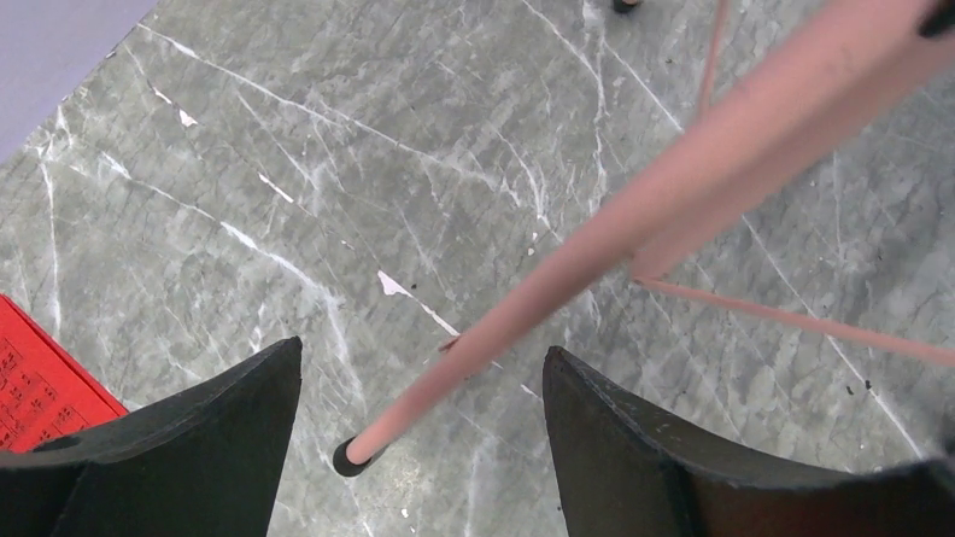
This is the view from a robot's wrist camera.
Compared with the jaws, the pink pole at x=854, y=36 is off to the right.
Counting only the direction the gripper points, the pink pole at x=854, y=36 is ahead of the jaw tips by 13 mm.
